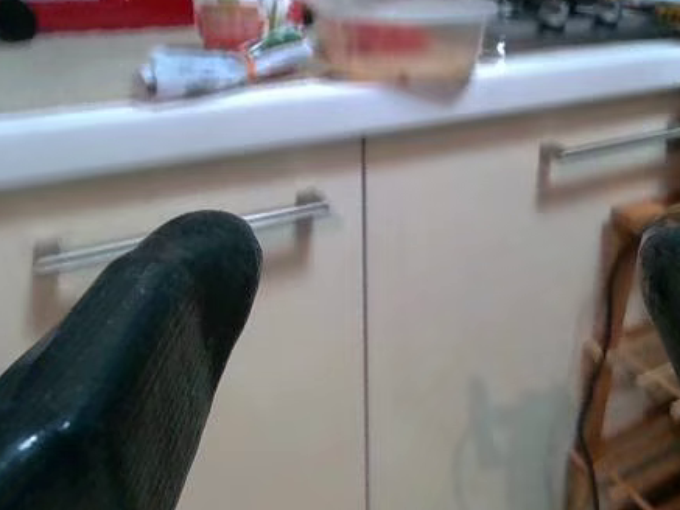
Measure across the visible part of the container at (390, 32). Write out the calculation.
Real size: about 12.7 cm
Edge pixels: (318, 32), (483, 32)
Size in the image = 483 - 318 = 165 px
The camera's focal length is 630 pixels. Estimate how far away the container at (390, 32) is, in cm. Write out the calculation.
Depth = focal length * real size / size in the image = 630 * 12.7 / 165 = 48.5 cm
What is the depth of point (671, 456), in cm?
80.4
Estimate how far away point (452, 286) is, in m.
0.613
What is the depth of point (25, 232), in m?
0.404
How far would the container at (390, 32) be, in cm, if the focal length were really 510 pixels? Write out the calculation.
Depth = focal length * real size / size in the image = 510 * 12.7 / 165 = 39.3 cm
